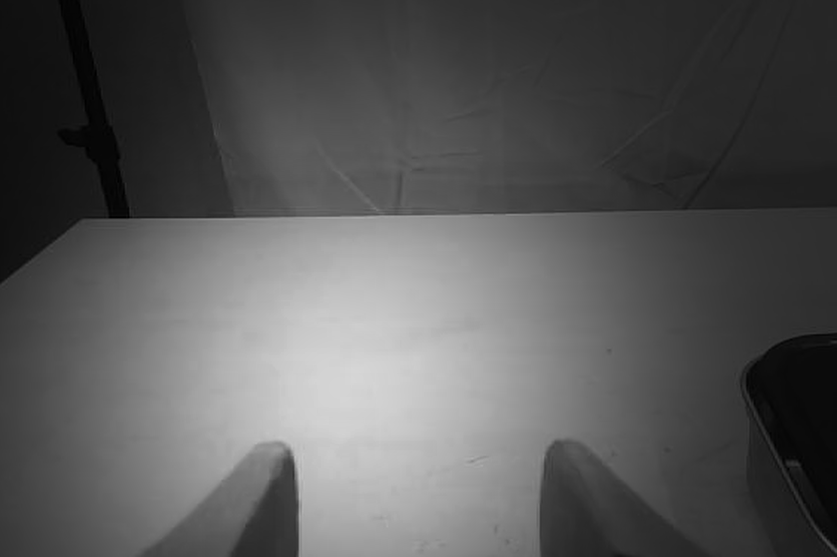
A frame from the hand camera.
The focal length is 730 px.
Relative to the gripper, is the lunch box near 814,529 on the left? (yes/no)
No.
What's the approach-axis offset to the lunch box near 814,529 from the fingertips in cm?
11.8 cm.
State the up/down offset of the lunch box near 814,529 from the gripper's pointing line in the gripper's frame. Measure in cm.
Down 9.6 cm.
